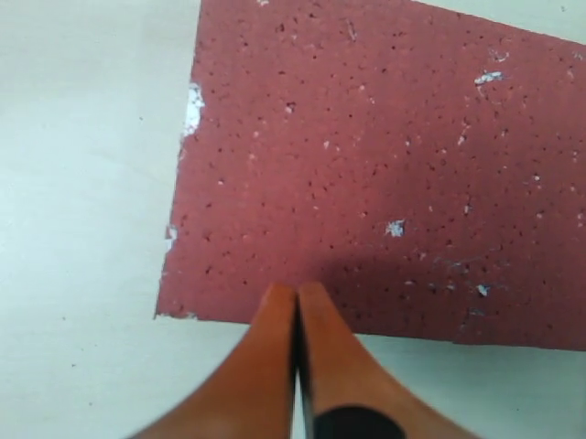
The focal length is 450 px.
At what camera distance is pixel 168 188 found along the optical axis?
189 mm

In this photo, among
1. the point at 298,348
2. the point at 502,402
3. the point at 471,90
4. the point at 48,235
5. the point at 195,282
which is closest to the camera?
the point at 298,348

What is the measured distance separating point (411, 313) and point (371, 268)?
2.1 centimetres

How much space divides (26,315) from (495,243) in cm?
17.9

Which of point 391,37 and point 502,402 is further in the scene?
point 502,402

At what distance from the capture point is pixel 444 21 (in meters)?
0.156

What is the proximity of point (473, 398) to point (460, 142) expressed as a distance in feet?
0.457

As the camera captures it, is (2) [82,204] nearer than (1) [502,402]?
Yes

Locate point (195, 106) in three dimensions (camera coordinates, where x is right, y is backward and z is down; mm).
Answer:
(-30, -139, -29)

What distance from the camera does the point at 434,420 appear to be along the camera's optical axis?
0.201ft

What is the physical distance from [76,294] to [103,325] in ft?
0.053

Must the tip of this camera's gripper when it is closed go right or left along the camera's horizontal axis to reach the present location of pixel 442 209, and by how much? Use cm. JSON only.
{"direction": "right", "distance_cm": 5.0}

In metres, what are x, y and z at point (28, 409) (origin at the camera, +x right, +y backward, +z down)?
(-0.104, -0.180, 0.083)

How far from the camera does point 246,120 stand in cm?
14.2

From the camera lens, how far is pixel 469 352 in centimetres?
22.4

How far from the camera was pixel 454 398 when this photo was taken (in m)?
0.222

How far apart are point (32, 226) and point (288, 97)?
4.51 inches

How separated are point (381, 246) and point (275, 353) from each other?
0.251ft

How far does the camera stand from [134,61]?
18.5cm

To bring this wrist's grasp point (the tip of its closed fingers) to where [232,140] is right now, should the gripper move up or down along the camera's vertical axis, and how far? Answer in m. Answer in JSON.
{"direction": "up", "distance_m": 0.050}

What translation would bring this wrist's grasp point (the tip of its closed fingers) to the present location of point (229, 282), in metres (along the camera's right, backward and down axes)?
(-0.021, -0.020, -0.006)

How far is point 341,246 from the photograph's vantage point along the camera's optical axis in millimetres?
147

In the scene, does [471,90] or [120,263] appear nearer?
[471,90]

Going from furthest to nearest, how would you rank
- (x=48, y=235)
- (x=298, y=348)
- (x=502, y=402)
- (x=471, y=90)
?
(x=502, y=402), (x=48, y=235), (x=471, y=90), (x=298, y=348)

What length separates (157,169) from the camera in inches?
7.40

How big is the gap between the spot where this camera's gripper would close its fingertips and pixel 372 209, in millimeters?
48

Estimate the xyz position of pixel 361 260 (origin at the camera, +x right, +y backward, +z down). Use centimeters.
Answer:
(2.3, -14.8, 2.0)
